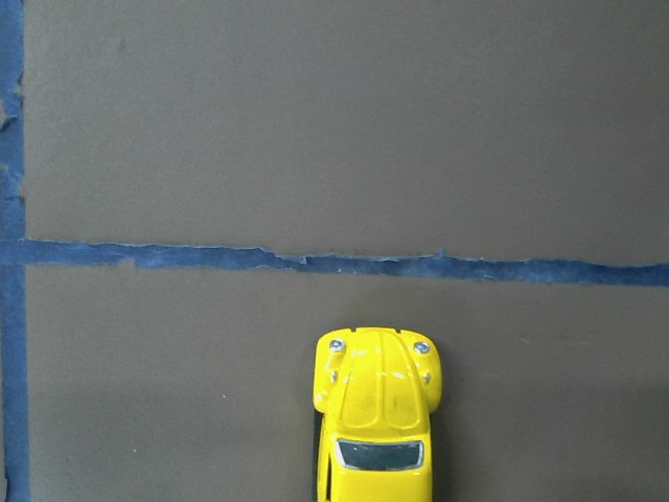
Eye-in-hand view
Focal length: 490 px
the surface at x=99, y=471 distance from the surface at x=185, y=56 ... 170mm
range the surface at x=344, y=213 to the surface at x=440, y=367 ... 70mm
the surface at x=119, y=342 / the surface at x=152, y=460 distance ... 51mm
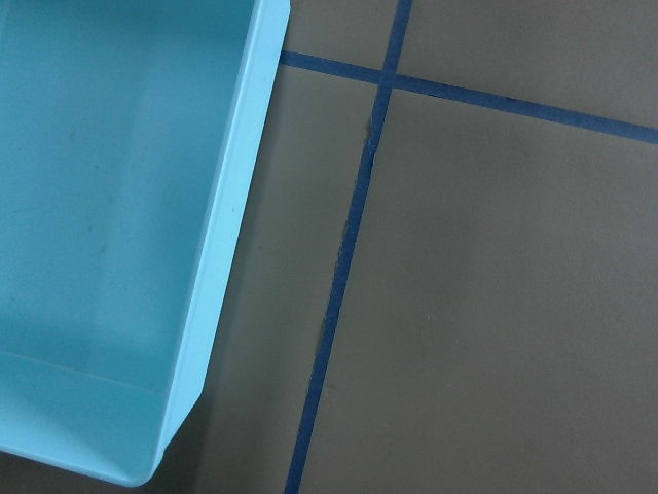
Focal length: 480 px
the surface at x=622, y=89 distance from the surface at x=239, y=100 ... 274mm
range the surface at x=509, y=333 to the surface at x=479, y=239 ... 71mm
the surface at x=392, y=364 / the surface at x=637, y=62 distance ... 278mm
